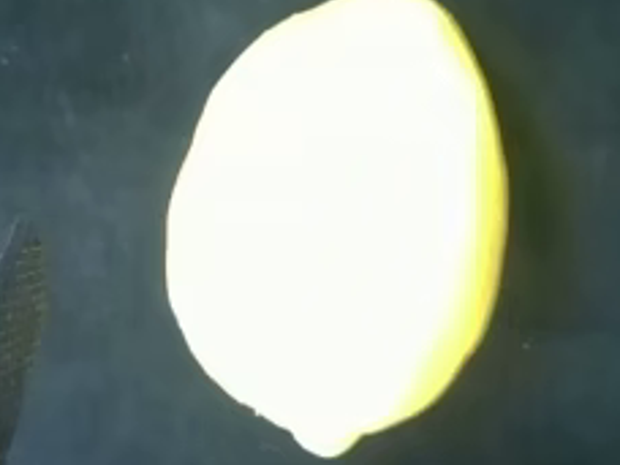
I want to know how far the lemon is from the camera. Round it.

6 inches

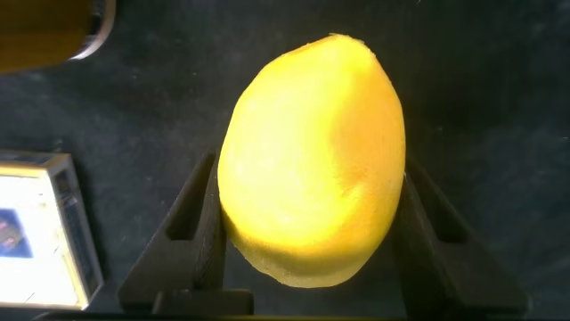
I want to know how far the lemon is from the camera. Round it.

3 inches

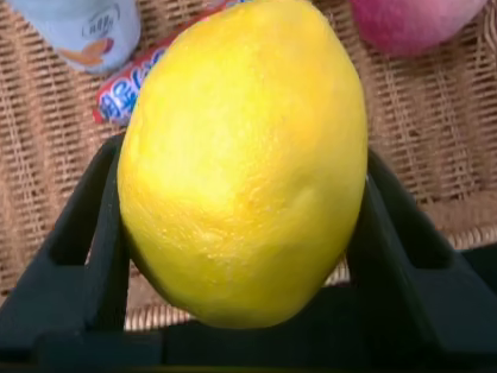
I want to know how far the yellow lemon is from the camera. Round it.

3 inches

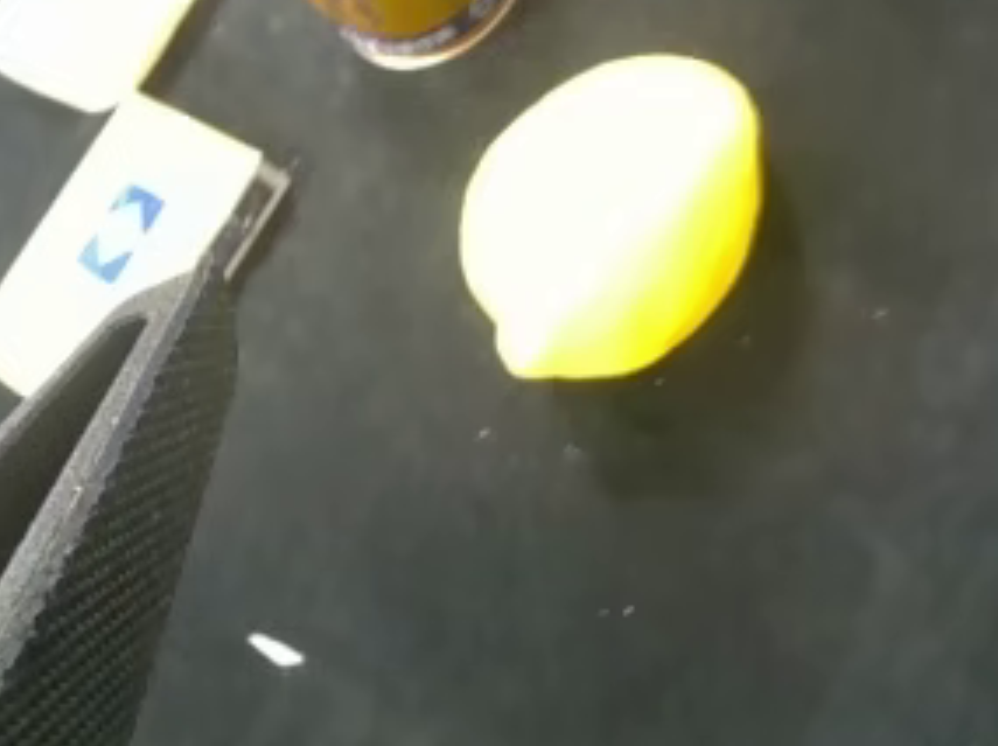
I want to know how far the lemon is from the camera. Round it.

10 inches

